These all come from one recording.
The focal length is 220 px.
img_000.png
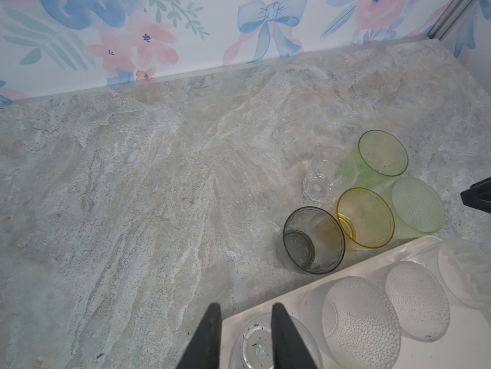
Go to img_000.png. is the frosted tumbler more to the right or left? right
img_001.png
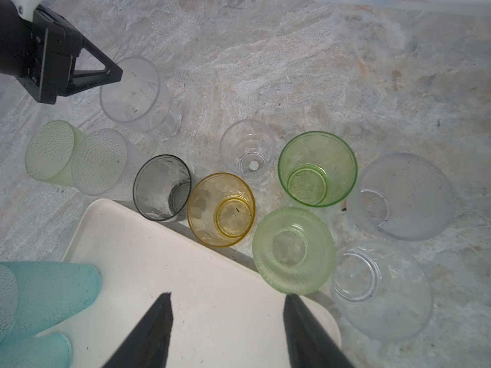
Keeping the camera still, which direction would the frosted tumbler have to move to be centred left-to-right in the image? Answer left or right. right
